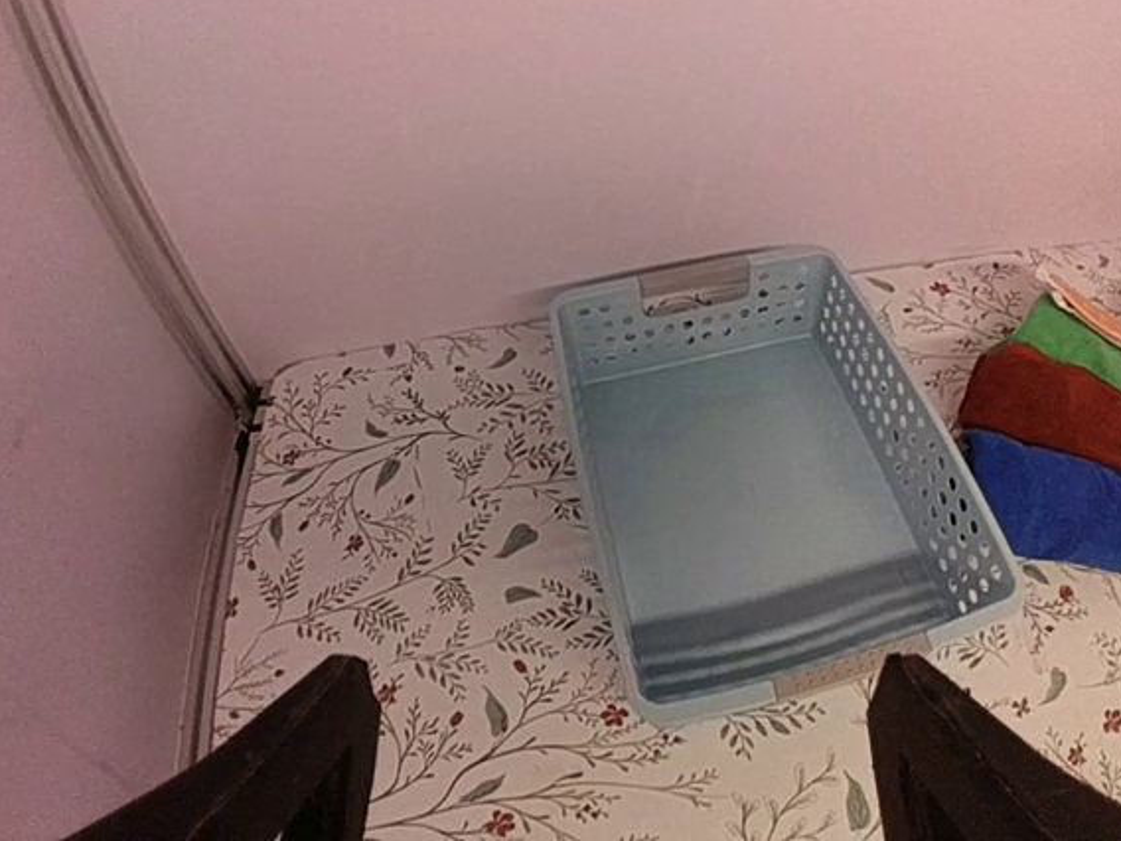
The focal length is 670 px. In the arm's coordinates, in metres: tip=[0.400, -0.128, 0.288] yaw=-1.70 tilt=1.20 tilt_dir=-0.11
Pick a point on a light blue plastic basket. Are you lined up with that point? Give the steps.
Light blue plastic basket: at (589, 466)
Where the gripper would land, going straight down: (653, 823)
Error right in the picture ≈ -0.031 m
Error up in the picture ≈ 0.191 m
Picture right, in the arm's axes = (cos(yaw), sin(yaw)) = (cos(-1.70), sin(-1.70)) = (-0.129, -0.992)
Picture up, in the arm's axes = (-sin(yaw), cos(yaw)) = (0.992, -0.129)
Move = error right * picture right + error up * picture up = -0.031 * (-0.129, -0.992) + 0.191 * (0.992, -0.129) = (0.193, 0.006) m
Goal = tip + move = (0.400, -0.128) + (0.193, 0.006) = (0.593, -0.122) m
Distance to move = sqrt(0.193^2 + 0.006^2) = 0.193 m
Lined up (within 0.02 m)? 0.193 >= 0.02, so no
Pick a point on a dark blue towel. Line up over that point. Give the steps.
Dark blue towel: at (1062, 496)
Where the gripper would land, going straight down: (653, 823)
Error right in the picture ≈ 0.261 m
Error up in the picture ≈ 0.152 m
Picture right, in the arm's axes = (cos(yaw), sin(yaw)) = (cos(-1.70), sin(-1.70)) = (-0.129, -0.992)
Picture up, in the arm's axes = (-sin(yaw), cos(yaw)) = (0.992, -0.129)
Move = error right * picture right + error up * picture up = 0.261 * (-0.129, -0.992) + 0.152 * (0.992, -0.129) = (0.117, -0.279) m
Goal = tip + move = (0.400, -0.128) + (0.117, -0.279) = (0.517, -0.407) m
Distance to move = sqrt(0.117^2 + (-0.279)^2) = 0.303 m
Lined up already (within 0.02 m)? 0.303 >= 0.02, so no
